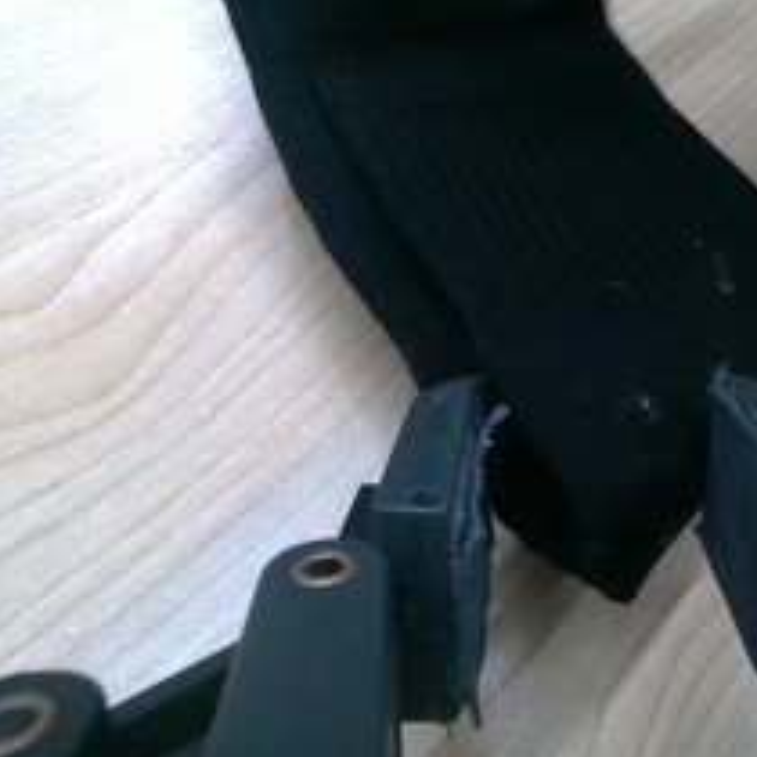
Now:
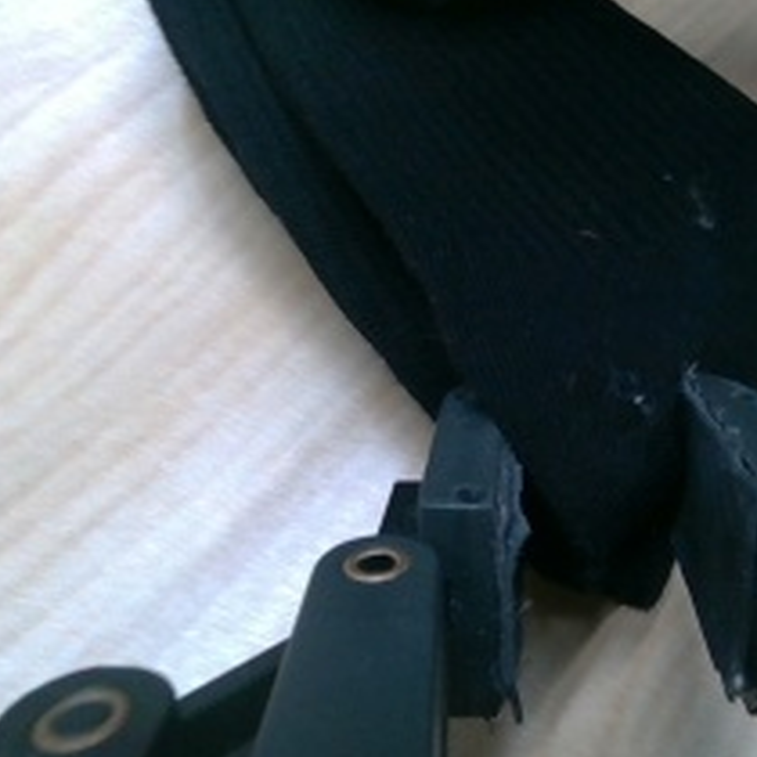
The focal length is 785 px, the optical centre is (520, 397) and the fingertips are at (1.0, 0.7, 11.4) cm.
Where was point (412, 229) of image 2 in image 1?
[458, 272]
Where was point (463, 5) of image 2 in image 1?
[518, 94]
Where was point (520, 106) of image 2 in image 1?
[568, 181]
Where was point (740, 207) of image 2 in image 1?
[756, 281]
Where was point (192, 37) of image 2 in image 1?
[278, 122]
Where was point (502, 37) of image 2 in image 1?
[552, 122]
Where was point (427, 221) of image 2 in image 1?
[471, 268]
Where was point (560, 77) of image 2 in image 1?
[602, 156]
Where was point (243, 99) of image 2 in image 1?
[317, 170]
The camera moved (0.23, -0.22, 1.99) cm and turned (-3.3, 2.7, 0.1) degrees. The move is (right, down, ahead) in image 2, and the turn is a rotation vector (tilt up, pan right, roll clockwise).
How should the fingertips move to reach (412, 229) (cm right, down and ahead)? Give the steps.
In image 1: (458, 272)
Lens distortion: small
Corrected for the turn = (458, 272) rotated by (3.3, -2.7, -0.1) degrees = (419, 225)
Parallax in x = 419 - 412 = 7 px, too small to triangulate
Estimated depth ≈ 11.1 cm
Right of the camera = (x - centre x) · depth / focal length = (412 - 520) · 11.1 / 785 = -1.5 cm
Down from the camera = (y - centre y) · depth / focal length = (229 - 397) · 11.1 / 785 = -2.4 cm
From the fingertips = (right, down, depth) - fingertips = (-1.5, -2.4, 11.1) - (1.0, 0.7, 11.4) = (-2.5, -3.1, -0.3) cm
Between the fingers? no
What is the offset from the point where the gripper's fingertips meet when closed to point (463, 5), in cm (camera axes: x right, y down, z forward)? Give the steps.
In image 1: (518, 94)
Lens distortion: small
Corrected for the turn = (518, 94) rotated by (3.3, -2.7, -0.1) degrees = (480, 40)
Parallax in y = 40 - 5 = 35 px
Pixels from centre = 40 - 397 = -357 px
Depth = (focal length · move down - pixels from centre · move ahead) / parallax = (785 · (-0.22) - (-357) · 1.99) / 35 = (-172.7 - (-710.43)) / 35 = 537.73 / 35 = 15.4 cm
Right of the camera = (x - centre x) · depth / focal length = (463 - 520) · 15.4 / 785 = -1.1 cm
Down from the camera = (y - centre y) · depth / focal length = (5 - 397) · 15.4 / 785 = -7.7 cm
From the fingertips = (right, down, depth) - fingertips = (-1.1, -7.7, 15.4) - (1.0, 0.7, 11.4) = (-2.1, -8.4, 4.0) cm
Between the fingers? no
